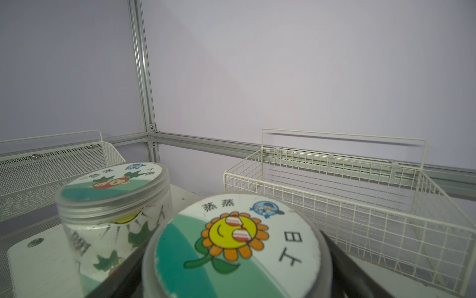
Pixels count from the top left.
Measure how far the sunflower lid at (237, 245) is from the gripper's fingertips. 3.3 cm.
